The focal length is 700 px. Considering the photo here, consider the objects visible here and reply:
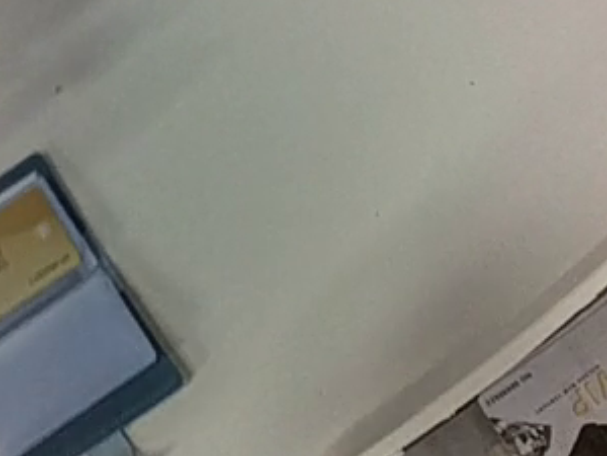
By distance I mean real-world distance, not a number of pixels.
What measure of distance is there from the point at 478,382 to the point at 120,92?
0.844ft

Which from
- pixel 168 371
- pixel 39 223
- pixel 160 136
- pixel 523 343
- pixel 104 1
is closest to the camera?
pixel 523 343

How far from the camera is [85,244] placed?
34.7cm

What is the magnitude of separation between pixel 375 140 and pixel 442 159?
38 mm

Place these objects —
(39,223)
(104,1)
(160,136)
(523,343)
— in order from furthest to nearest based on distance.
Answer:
1. (104,1)
2. (160,136)
3. (39,223)
4. (523,343)

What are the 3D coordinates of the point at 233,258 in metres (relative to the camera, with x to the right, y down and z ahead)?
(-0.035, 0.016, 0.355)

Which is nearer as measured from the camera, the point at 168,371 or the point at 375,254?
the point at 168,371

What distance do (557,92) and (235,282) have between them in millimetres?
216

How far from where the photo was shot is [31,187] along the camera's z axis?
14.27 inches

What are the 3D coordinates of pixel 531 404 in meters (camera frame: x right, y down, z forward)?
(0.102, 0.081, 0.298)

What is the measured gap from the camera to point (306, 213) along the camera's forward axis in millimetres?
363

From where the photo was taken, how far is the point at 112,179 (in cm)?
37.2

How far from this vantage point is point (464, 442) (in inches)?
11.75

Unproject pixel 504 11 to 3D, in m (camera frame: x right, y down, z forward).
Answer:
(0.128, -0.133, 0.409)

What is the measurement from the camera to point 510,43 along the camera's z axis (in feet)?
1.31

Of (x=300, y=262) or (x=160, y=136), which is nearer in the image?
(x=300, y=262)

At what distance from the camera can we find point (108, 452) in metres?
0.32

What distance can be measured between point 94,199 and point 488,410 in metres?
0.23

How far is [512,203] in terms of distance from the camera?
363 millimetres

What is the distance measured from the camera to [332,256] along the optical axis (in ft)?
1.16

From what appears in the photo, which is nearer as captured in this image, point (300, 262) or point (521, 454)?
point (521, 454)

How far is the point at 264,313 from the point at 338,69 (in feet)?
0.48

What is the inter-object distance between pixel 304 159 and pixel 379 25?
101mm
